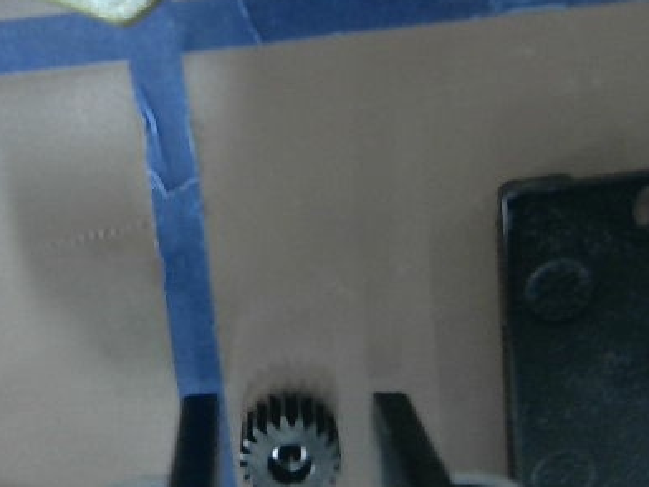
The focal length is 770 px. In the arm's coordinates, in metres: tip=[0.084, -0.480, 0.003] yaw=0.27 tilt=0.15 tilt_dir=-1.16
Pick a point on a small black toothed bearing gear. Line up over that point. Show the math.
Small black toothed bearing gear: at (290, 444)
Going straight down, the gripper lands at: (294, 440)
Error right in the picture ≈ -0.001 m
Error up in the picture ≈ -0.001 m
Picture right, in the arm's axes = (cos(yaw), sin(yaw)) = (cos(0.27), sin(0.27)) = (0.964, 0.267)
Picture up, in the arm's axes = (-sin(yaw), cos(yaw)) = (-0.267, 0.964)
Move = error right × picture right + error up × picture up = -0.001 × (0.964, 0.267) + (-0.001) × (-0.267, 0.964) = (-0.001, -0.001) m
Goal = tip + move = (0.084, -0.480) + (-0.001, -0.001) = (0.083, -0.481) m
Distance to move = √((-0.001)² + (-0.001)²) = 0.001 m
Lined up to begin with (within 0.02 m)? 0.001 < 0.02, so yes
